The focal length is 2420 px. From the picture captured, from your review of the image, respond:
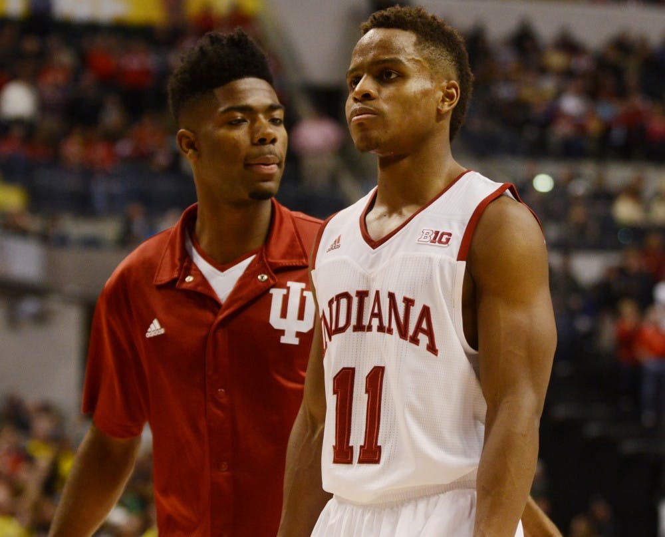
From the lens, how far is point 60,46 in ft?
129

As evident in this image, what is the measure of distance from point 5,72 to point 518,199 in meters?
32.0

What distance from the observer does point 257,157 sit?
822 cm

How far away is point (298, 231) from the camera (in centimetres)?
861

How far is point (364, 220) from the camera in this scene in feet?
22.2

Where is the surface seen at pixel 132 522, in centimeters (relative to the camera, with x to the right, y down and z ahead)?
(-142, 180, 1719)

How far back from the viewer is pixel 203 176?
848cm

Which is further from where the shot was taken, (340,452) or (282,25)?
(282,25)

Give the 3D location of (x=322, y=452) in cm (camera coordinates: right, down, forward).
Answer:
(-3, 52, 679)

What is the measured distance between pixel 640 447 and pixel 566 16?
2116cm

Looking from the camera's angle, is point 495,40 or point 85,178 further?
point 495,40

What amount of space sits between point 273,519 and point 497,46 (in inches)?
1443

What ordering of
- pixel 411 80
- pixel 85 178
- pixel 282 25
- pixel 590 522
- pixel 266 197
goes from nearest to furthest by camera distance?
pixel 411 80, pixel 266 197, pixel 590 522, pixel 85 178, pixel 282 25

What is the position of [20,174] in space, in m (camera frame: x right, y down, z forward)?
(-4.06, -1.23, 31.44)

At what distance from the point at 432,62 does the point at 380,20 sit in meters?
0.25

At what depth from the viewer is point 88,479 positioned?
892 cm

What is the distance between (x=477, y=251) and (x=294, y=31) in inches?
1546

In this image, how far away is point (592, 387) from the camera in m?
28.5

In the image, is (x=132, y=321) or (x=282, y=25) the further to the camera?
(x=282, y=25)

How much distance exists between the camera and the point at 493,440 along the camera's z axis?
18.9 ft

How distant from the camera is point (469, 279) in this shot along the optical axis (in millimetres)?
6012

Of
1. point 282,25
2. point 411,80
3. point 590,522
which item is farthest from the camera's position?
point 282,25

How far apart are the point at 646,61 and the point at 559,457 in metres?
18.3
